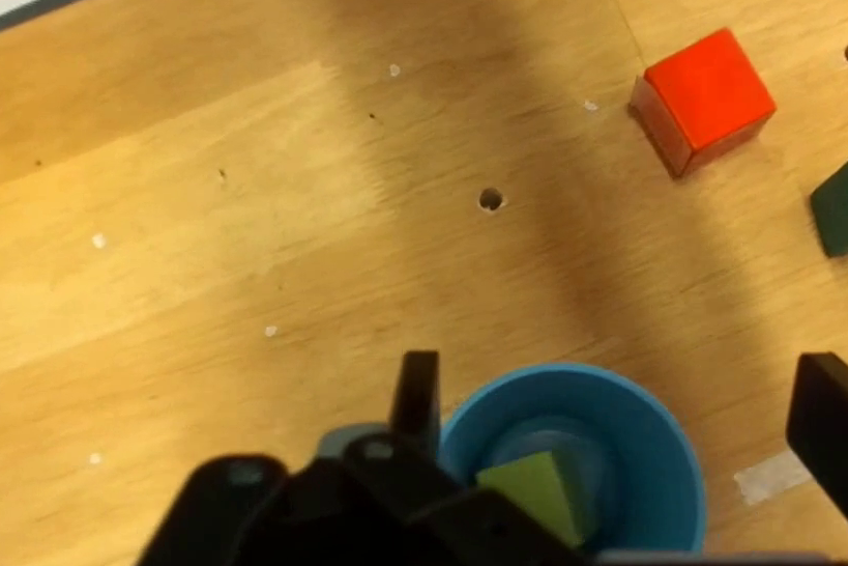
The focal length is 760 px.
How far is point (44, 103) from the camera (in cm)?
32.5
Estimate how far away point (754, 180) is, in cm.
30.5
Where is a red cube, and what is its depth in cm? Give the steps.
Location: (704, 105)
Endpoints: (673, 54), (729, 149)
Apparent size = √((729 - 673)² + (149 - 54)²) = 110 px
Real size ≈ 4.1 cm
Distance from the camera = focal length × real size / apparent size = 760 × 4.1 / 110 = 28.3 cm
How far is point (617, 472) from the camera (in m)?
0.275
